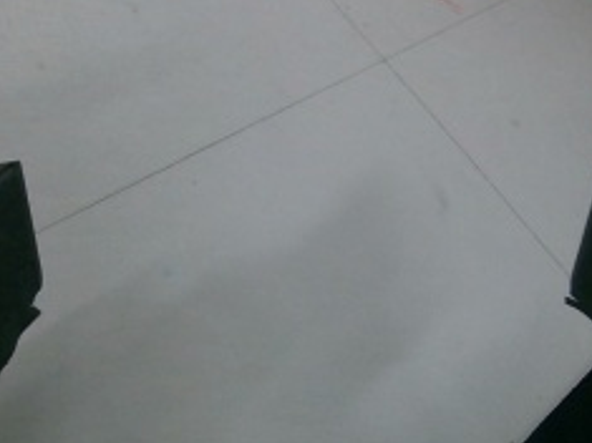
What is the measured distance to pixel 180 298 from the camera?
129 millimetres

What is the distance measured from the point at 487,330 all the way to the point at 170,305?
84mm

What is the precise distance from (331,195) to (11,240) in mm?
92

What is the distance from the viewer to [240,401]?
0.402 feet

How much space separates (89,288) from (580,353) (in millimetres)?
131

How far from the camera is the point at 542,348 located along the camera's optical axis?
0.492 feet

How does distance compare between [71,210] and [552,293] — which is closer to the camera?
[71,210]

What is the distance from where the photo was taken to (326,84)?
0.169 metres

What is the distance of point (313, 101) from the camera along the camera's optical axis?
165 millimetres

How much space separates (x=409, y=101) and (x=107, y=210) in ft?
0.324

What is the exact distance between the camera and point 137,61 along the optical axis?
0.154 metres

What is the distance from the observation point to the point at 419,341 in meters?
0.141

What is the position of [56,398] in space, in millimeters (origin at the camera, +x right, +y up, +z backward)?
(-51, -38, -112)

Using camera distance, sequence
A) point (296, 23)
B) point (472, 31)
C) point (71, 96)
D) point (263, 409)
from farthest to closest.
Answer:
point (472, 31) → point (296, 23) → point (71, 96) → point (263, 409)

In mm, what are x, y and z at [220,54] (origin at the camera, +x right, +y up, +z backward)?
(-23, 50, -163)

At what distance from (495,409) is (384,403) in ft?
0.099

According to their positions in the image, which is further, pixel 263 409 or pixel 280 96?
pixel 280 96

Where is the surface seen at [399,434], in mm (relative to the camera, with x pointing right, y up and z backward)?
(24, -50, -129)

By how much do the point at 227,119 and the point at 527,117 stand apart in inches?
4.01

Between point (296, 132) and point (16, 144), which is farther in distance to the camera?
point (296, 132)

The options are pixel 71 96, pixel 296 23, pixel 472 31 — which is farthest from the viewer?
pixel 472 31

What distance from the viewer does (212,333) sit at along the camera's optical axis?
12.7 cm

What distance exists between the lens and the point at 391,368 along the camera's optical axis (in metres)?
0.136
